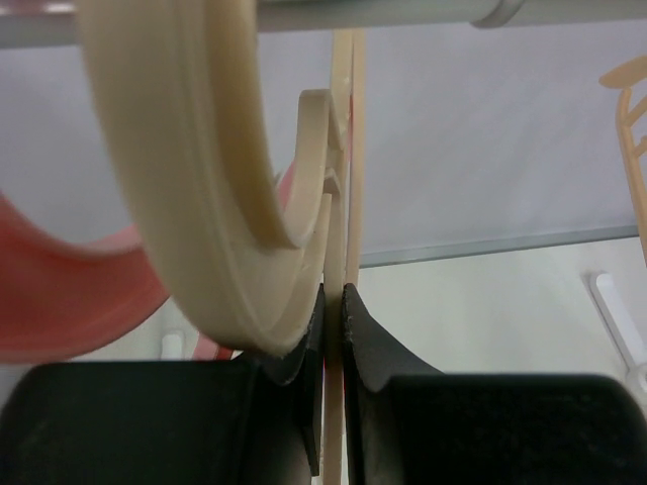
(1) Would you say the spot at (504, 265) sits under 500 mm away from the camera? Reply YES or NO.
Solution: NO
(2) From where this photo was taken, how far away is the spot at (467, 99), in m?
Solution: 0.462
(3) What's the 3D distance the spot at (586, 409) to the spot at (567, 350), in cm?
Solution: 71.0
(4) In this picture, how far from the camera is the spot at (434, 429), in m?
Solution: 0.031
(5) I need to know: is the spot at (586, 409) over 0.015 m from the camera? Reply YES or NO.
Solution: YES
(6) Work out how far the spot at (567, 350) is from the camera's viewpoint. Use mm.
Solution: 622
